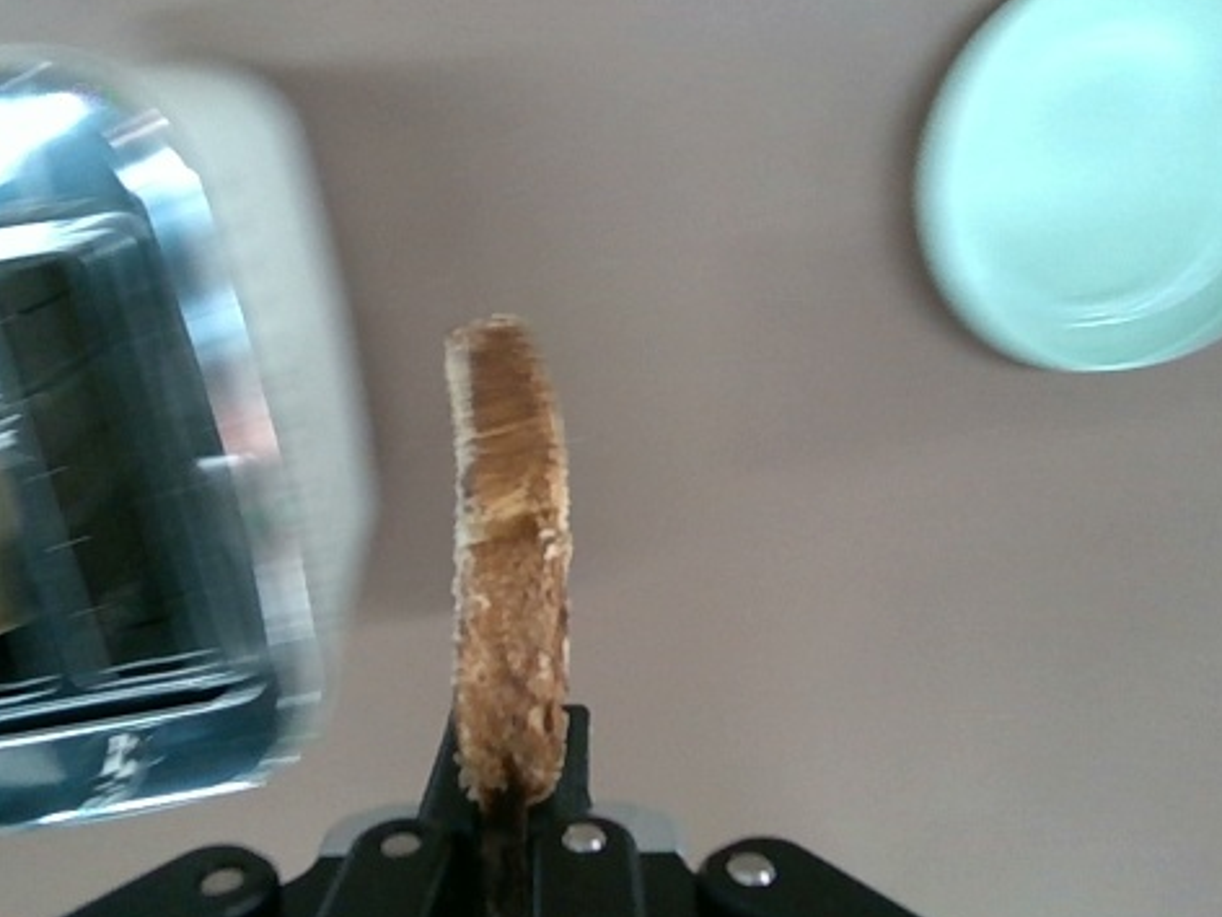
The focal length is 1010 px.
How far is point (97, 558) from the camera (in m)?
0.327
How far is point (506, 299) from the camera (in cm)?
48.5
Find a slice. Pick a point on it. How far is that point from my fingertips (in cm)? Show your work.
Where the fingertips would meet: pixel (519, 763), depth: about 16.4 cm
Slice: pixel (508, 529), depth: about 13.5 cm
Ahead = object depth - fingertip depth = 13.5 - 16.4 = -2.9 cm
Right of the fingertips: about 0.0 cm
Down from the fingertips: about -4.3 cm
Distance = sqrt(ahead^2 + right^2 + down^2) = sqrt((-2.9)^2 + 0.0^2 + (-4.3)^2) = 5.2 cm
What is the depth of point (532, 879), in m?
0.109
